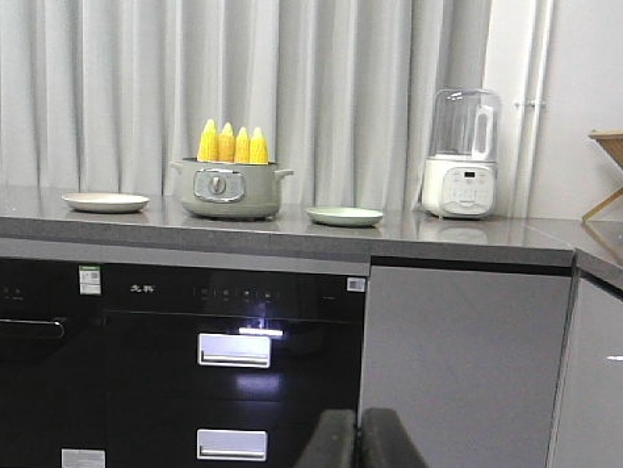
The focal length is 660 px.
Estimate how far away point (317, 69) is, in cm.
196.3
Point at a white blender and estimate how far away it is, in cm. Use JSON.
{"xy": [463, 158], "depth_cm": 185.9}
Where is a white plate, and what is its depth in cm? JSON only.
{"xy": [105, 203], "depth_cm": 152.4}
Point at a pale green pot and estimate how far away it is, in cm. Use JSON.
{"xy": [231, 188], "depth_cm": 151.3}
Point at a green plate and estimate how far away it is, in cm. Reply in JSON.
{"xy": [345, 217], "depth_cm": 156.9}
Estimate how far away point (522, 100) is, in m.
1.989
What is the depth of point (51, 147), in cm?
199.5
